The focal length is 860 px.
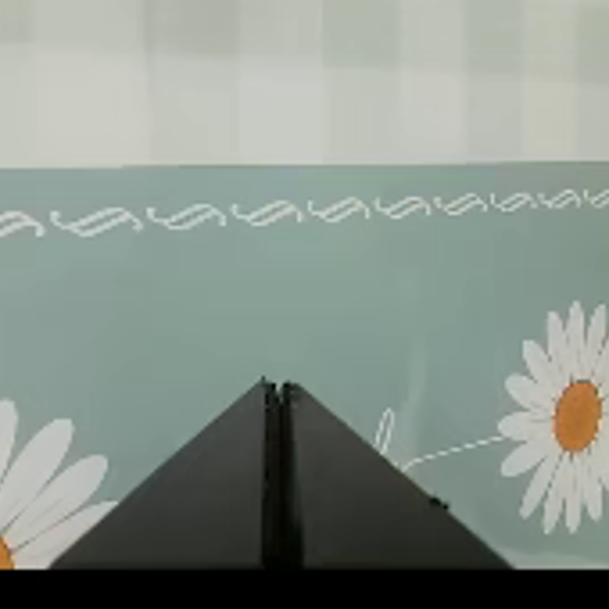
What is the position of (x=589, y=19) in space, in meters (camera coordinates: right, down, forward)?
(0.144, -0.145, 0.434)

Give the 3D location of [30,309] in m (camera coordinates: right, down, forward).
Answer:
(-0.091, 0.002, 0.285)

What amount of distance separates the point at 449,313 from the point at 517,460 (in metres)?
0.090

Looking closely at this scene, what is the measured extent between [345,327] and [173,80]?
124 mm

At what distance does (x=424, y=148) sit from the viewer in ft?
1.245

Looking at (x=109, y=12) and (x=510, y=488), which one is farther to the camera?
(x=510, y=488)

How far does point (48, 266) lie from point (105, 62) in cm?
7.2

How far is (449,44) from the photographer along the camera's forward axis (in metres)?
0.382

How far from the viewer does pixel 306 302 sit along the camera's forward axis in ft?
1.146

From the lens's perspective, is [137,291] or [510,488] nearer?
[137,291]

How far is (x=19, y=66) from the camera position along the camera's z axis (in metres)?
0.275

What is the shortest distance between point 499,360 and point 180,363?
0.172 meters

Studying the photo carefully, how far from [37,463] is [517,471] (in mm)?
243

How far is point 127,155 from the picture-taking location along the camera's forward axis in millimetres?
299

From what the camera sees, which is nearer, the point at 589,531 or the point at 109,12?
the point at 109,12

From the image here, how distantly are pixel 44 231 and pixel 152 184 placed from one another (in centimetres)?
4.2

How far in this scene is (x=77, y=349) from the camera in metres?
0.295

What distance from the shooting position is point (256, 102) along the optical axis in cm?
32.7

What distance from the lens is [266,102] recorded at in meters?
0.330

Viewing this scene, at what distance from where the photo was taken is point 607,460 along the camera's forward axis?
1.551 feet

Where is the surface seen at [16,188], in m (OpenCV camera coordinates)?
(-0.094, -0.038, 0.278)
